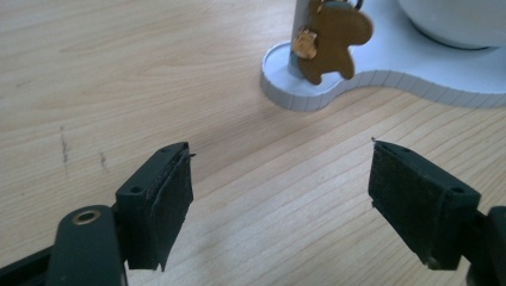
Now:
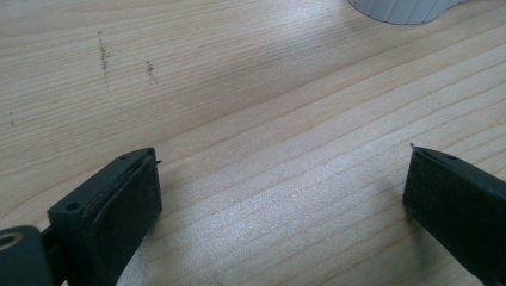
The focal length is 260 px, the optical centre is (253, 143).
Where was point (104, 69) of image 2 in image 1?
[64, 162]
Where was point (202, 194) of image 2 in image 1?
hidden
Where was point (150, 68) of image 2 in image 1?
[103, 159]
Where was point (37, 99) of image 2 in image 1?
[6, 193]
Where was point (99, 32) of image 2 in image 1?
[61, 128]
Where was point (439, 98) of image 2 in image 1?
[323, 173]
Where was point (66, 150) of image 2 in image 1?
[31, 237]
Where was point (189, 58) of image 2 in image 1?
[135, 149]
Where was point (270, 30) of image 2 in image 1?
[200, 120]
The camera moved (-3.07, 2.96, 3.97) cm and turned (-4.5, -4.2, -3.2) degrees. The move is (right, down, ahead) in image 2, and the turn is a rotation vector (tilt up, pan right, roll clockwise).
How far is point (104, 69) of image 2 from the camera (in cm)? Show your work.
Same point in image 1: (64, 162)
Lens distortion: small
With the camera's turn undone = (64, 162) rotated by (4.5, 4.2, 3.2) degrees = (92, 132)
Shift in y = 132 − 69 = 63 px
Pixels from centre = 132 − 143 = -11 px
Depth = (focal length × move down − pixels from centre × move ahead) ÷ shift = (260 × 2.96 − (-11) × 3.97) ÷ 63 = (769.6 − (-43.67)) ÷ 63 = 813.27 ÷ 63 = 12.9 cm
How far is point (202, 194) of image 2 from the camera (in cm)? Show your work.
Same point in image 1: hidden, so can't triangulate
Estimated depth ≈ 9.9 cm
